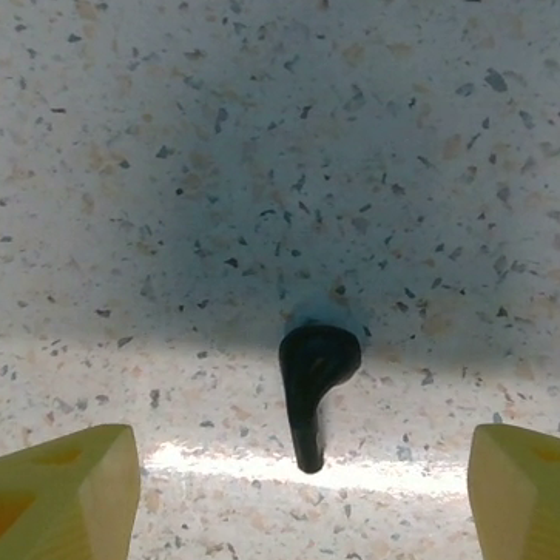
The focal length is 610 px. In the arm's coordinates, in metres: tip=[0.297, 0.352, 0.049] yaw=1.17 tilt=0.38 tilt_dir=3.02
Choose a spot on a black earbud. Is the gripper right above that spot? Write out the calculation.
Black earbud: at (317, 355)
Spot straight below the gripper: (316, 397)
Gap right in the image ≈ 0.000 m
Gap up in the image ≈ 0.008 m
Image right, in the arm's axes = (cos(yaw), sin(yaw)) = (cos(1.17), sin(1.17)) = (0.390, 0.921)
Image up, in the arm's axes = (-sin(yaw), cos(yaw)) = (-0.921, 0.390)
Move = gap right × image right + gap up × image up = 0.000 × (0.390, 0.921) + 0.008 × (-0.921, 0.390) = (-0.007, 0.003) m
Goal = tip + move = (0.297, 0.352) + (-0.007, 0.003) = (0.290, 0.355) m
Distance to move = √((-0.007)² + 0.003²) = 0.008 m
Lined up (within 0.02 m)? 0.008 < 0.02, so yes
